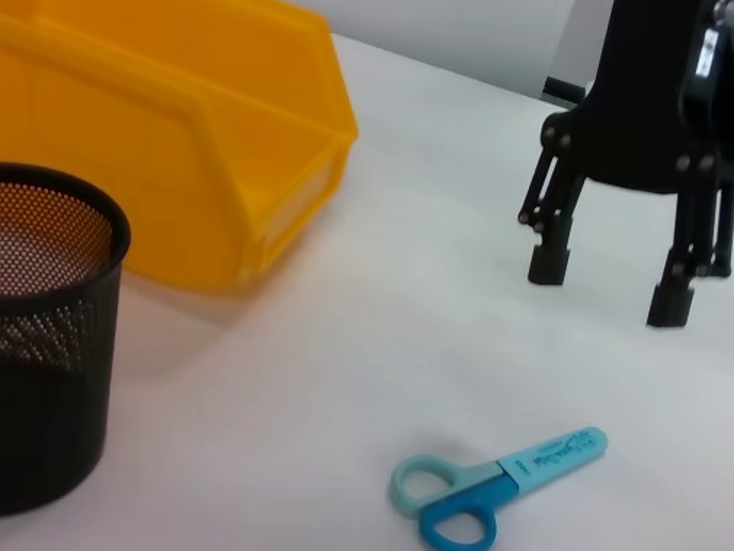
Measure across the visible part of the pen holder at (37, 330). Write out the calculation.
True span ≈ 12.4 cm
Edge pixels: (53, 170), (53, 500)
Span in the image = 500 - 170 = 330 px
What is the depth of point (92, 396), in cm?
33.1
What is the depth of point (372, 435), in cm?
41.1
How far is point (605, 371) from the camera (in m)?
0.499
